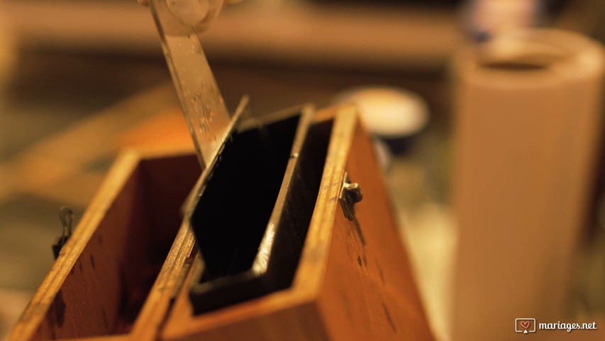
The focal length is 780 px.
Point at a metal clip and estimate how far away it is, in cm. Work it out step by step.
Pixel: (67, 229)
Edges: (56, 258), (69, 207)
Size in the image = √((69 - 56)² + (258 - 207)²) = 53 px
True size ≈ 3.0 cm
Distance from the camera = focal length × true size / size in the image = 780 × 3.0 / 53 = 44.2 cm
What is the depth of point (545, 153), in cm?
62.0
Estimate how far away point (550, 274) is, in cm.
66.3
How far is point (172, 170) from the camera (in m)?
0.51
